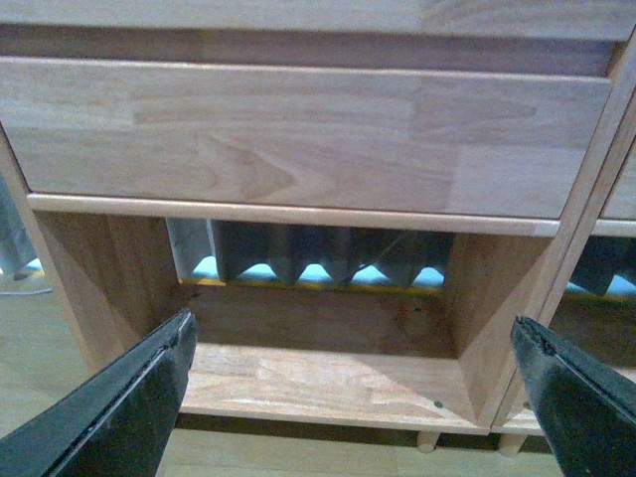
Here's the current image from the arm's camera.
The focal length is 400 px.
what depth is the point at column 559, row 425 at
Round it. The camera is 3 in from the point at column 559, row 425.
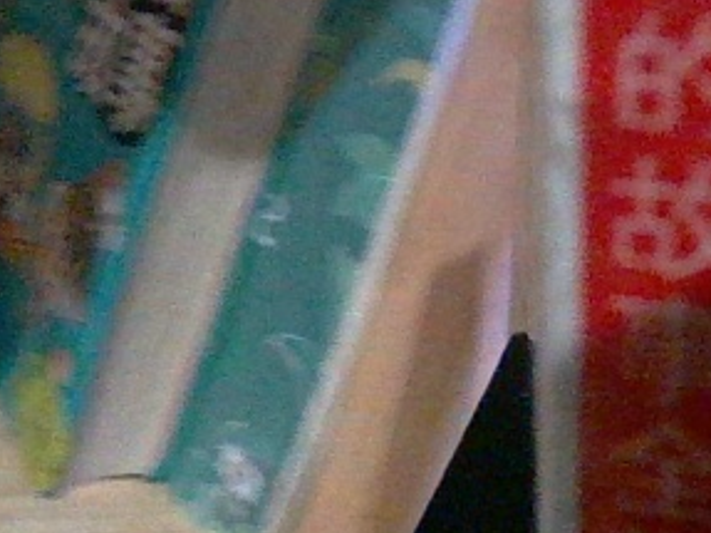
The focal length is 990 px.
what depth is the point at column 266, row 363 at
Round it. The camera is 13 in from the point at column 266, row 363.
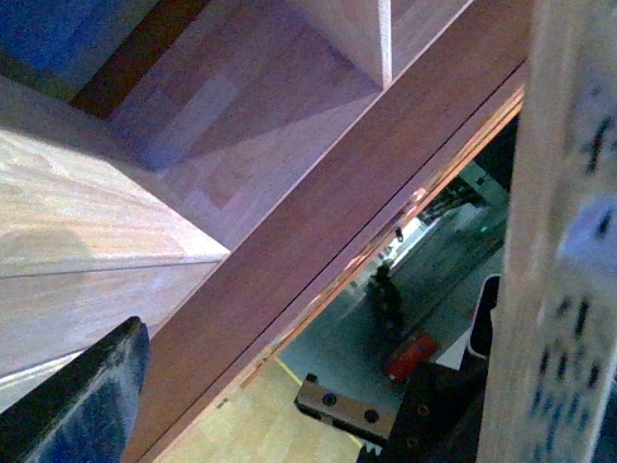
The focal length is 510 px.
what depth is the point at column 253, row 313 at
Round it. The camera is 32 in from the point at column 253, row 313.
